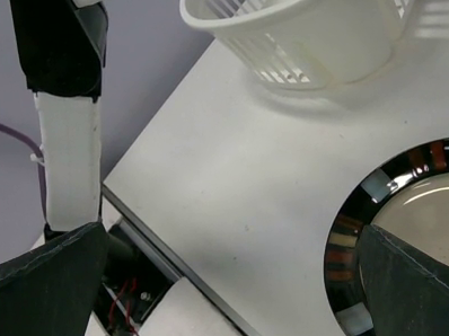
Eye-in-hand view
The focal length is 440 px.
(1) Align with the dish rack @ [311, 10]: left or right?
Solution: Right
(2) Along the approach vector, what's the offset from the TCP to the dish rack?
Solution: 13.8 inches
